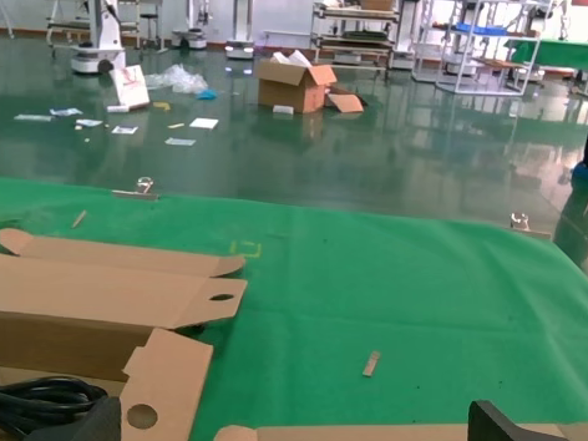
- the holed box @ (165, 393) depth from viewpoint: 0.327 meters
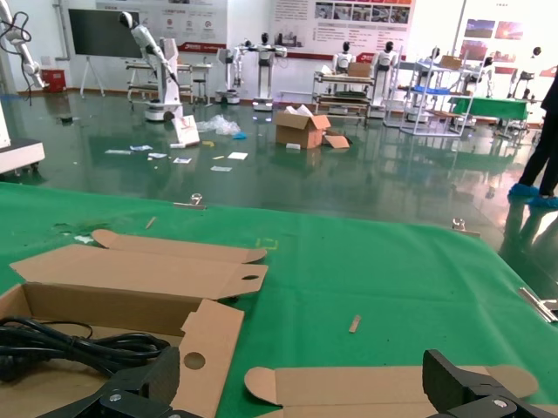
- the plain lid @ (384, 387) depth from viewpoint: 0.354 meters
